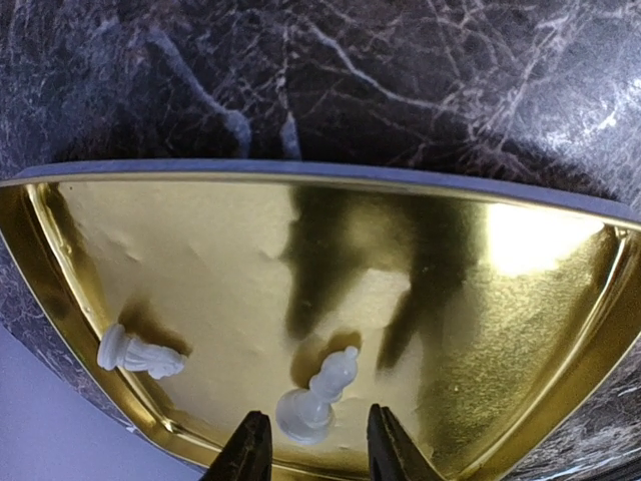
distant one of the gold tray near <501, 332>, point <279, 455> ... point <279, 455>
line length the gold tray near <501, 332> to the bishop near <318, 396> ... 5 cm
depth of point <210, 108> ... 6 cm
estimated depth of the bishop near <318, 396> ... 9 cm
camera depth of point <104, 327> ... 12 cm
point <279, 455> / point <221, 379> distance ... 7 cm
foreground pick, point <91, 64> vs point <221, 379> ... point <91, 64>
